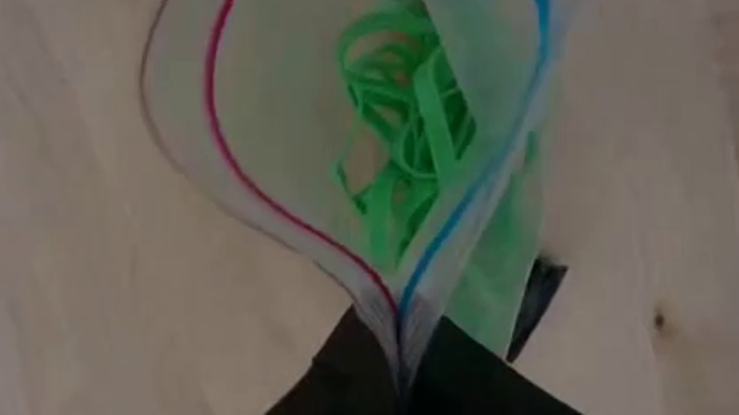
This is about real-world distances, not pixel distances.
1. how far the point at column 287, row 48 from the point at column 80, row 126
approximately 3.1 inches
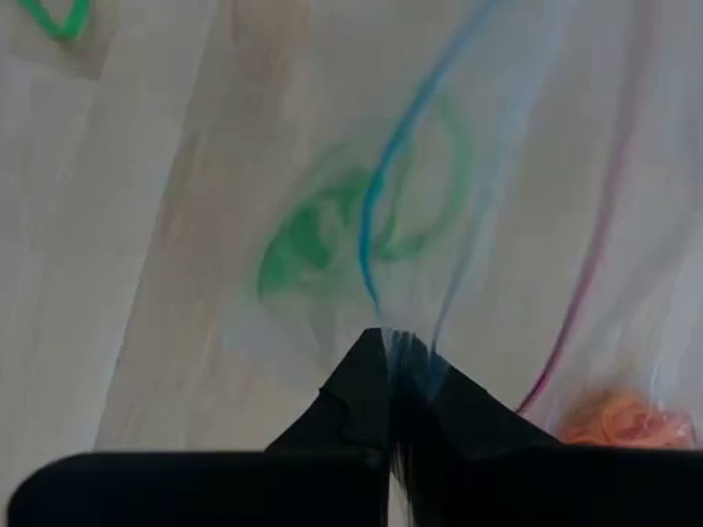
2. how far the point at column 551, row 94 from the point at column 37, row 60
approximately 10.2 inches
